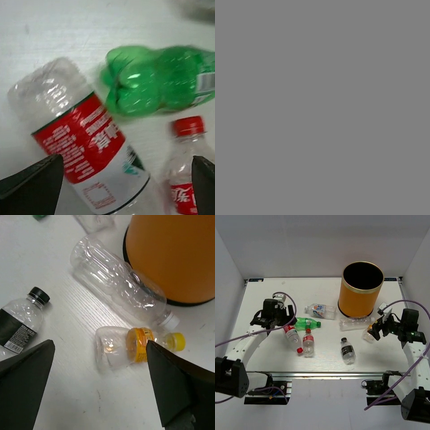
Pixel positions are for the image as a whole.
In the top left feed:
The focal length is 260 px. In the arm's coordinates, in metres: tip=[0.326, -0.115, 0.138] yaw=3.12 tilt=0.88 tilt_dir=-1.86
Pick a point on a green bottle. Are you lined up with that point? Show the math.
Green bottle: pixel (167, 78)
Where the gripper would land if lowered vertically: (105, 149)
Gap right in the picture ≈ 0.050 m
Gap up in the picture ≈ 0.056 m
Picture right, in the arm's axes = (cos(yaw), sin(yaw)) = (cos(3.12), sin(3.12)) = (-1.000, 0.022)
Picture up, in the arm's axes = (-sin(yaw), cos(yaw)) = (-0.022, -1.000)
Move = gap right × picture right + gap up × picture up = 0.050 × (-1.000, 0.022) + 0.056 × (-0.022, -1.000) = (-0.051, -0.055) m
Goal = tip + move = (0.326, -0.115) + (-0.051, -0.055) = (0.275, -0.170) m
Distance to move = √((-0.051)² + (-0.055)²) = 0.075 m
Lined up (within 0.02 m)? 0.075 ≥ 0.02, so no
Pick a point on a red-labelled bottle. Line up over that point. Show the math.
Red-labelled bottle: pixel (91, 163)
Where the gripper would land if lowered vertically: (105, 149)
Gap right in the picture ≈ -0.012 m
Gap up in the picture ≈ -0.010 m
Picture right, in the arm's axes = (cos(yaw), sin(yaw)) = (cos(3.12), sin(3.12)) = (-1.000, 0.022)
Picture up, in the arm's axes = (-sin(yaw), cos(yaw)) = (-0.022, -1.000)
Move = gap right × picture right + gap up × picture up = -0.012 × (-1.000, 0.022) + (-0.010) × (-0.022, -1.000) = (0.012, 0.010) m
Goal = tip + move = (0.326, -0.115) + (0.012, 0.010) = (0.338, -0.105) m
Distance to move = √(0.012² + 0.010²) = 0.016 m
Lined up before the move (within 0.02 m)? 0.016 < 0.02, so yes
